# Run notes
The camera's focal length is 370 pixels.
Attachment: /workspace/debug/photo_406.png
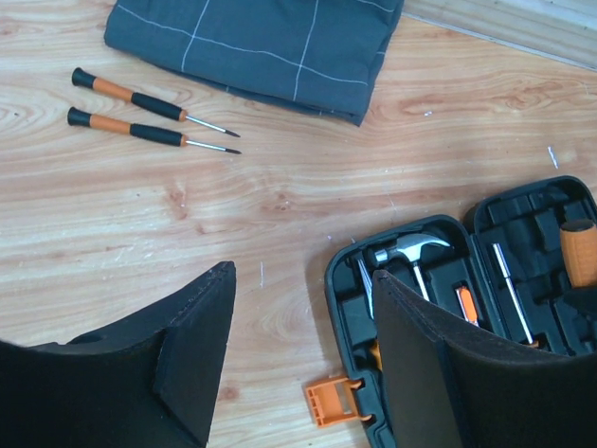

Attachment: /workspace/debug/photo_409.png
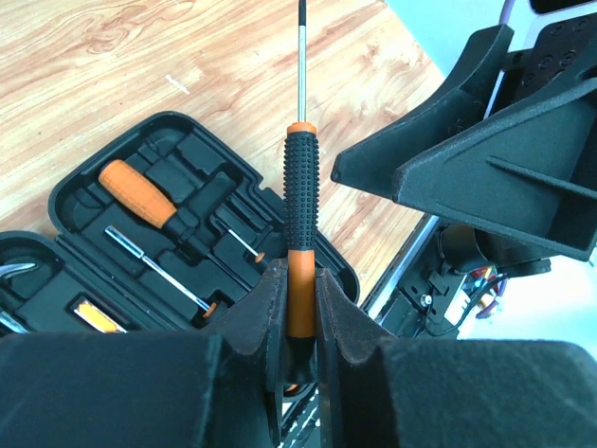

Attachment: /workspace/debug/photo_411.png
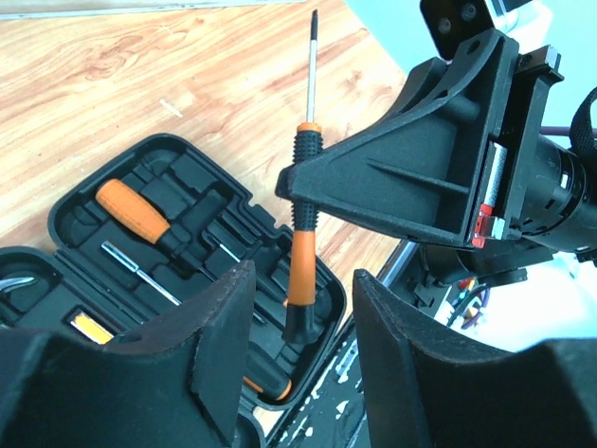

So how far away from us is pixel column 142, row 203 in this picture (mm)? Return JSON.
{"estimate_mm": 313}
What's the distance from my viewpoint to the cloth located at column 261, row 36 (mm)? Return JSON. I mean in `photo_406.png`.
{"estimate_mm": 331}
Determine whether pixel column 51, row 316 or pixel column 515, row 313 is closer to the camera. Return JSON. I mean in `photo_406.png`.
{"estimate": "pixel column 51, row 316"}
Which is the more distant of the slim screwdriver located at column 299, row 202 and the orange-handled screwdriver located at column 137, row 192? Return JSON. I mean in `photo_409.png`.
{"estimate": "orange-handled screwdriver"}
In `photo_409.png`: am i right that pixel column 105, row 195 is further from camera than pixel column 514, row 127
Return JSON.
{"estimate": true}
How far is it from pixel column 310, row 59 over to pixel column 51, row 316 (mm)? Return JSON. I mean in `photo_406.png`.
{"estimate_mm": 307}
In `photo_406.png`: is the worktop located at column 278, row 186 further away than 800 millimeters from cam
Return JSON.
{"estimate": false}
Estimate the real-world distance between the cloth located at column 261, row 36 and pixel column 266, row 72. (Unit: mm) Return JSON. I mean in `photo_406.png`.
{"estimate_mm": 37}
